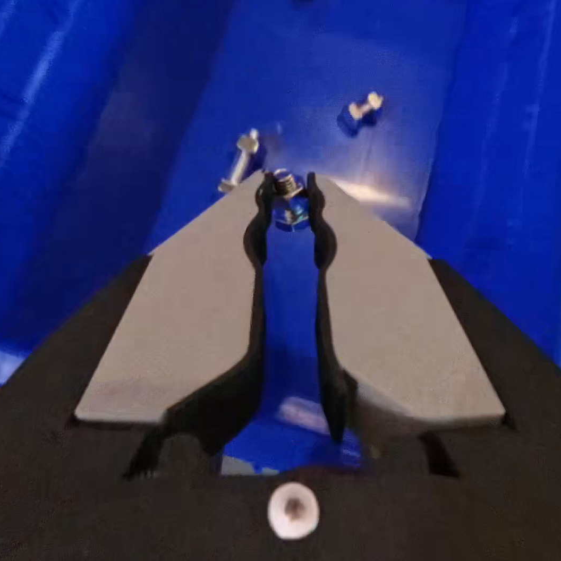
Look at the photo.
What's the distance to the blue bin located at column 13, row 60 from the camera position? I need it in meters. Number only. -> 0.161
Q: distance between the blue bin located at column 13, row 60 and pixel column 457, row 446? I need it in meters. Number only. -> 0.198
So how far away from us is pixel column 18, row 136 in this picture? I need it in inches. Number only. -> 7.0
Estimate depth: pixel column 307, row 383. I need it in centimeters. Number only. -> 22.2
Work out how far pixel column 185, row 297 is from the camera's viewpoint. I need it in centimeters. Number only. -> 8.6
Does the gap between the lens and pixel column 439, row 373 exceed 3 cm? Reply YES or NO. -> YES.
